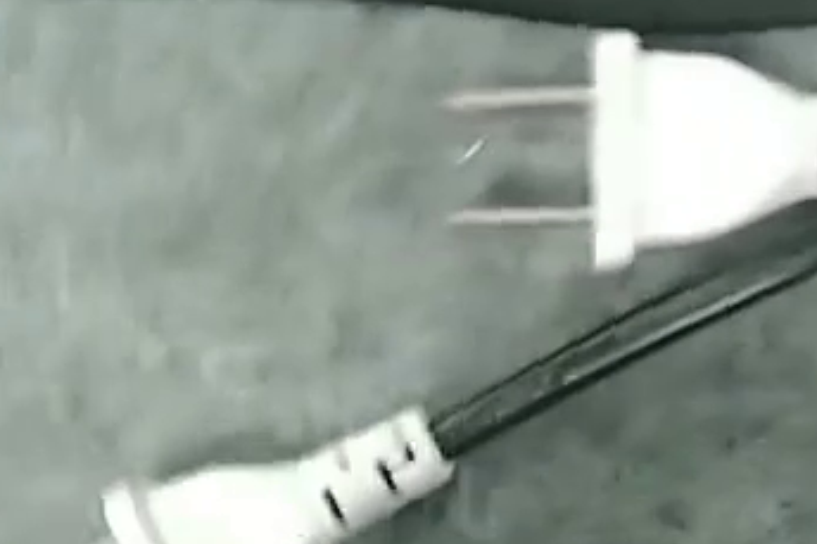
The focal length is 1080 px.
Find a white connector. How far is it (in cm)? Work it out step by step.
Location: (706, 148)
Endpoints: (688, 53), (734, 230)
Size in pixels = √((734 - 688)² + (230 - 53)²) = 183 px
Actual size ≈ 2.0 cm
Distance from the camera = focal length · actual size / size in pixels = 1080 · 2.0 / 183 = 11.8 cm
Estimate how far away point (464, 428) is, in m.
0.135
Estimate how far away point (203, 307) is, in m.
0.147
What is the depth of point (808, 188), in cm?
11.7
